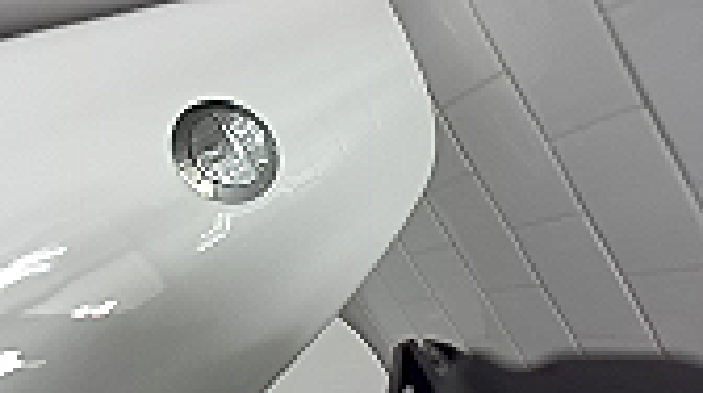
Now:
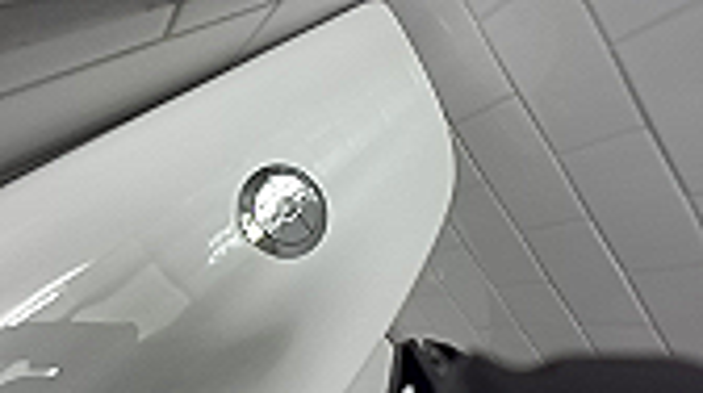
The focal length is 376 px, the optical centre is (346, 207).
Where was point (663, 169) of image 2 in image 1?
[664, 155]
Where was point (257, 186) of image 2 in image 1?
[195, 120]
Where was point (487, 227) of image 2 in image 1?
[476, 225]
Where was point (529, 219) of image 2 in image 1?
[520, 215]
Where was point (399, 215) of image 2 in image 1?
[366, 181]
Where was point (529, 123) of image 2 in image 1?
[520, 107]
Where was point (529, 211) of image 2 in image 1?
[520, 205]
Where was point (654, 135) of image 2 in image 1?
[654, 117]
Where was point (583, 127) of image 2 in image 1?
[577, 109]
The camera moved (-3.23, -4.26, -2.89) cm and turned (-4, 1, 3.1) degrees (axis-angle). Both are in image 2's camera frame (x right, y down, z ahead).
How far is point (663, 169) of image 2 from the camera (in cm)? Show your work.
In image 1: (664, 155)
Lens distortion: small
Without the rotation = (664, 155) rotated by (4, -1, -3.1) degrees = (653, 112)
Parallax in y = 112 - 169 = -57 px
Pixels from centre = 112 - 207 = -95 px
Depth = (focal length · move down - pixels from centre · move ahead) / parallax = (376 · (-4.26) - (-95) · (-2.89)) / (-57) = (-1601.76 - 274.55) / (-57) = -1876.31 / (-57) = 32.9 cm
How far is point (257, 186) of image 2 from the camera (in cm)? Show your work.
In image 1: (195, 120)
Lens distortion: small
Without the rotation = (195, 120) rotated by (4, -1, -3.1) degrees = (179, 100)
Parallax in y = 100 - 186 = -86 px
Pixels from centre = 100 - 207 = -107 px
Depth = (focal length · move down - pixels from centre · move ahead) / parallax = (376 · (-4.26) - (-107) · (-2.89)) / (-86) = (-1601.76 - 309.23) / (-86) = -1910.99 / (-86) = 22.2 cm
